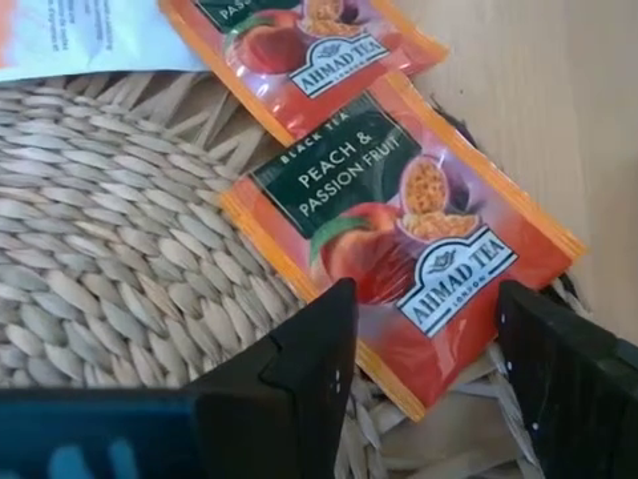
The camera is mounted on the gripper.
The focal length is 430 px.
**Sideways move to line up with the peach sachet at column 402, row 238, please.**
Left by 0.5 cm.

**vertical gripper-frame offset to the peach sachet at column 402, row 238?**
Up by 1.6 cm.

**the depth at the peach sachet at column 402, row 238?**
11.3 cm.

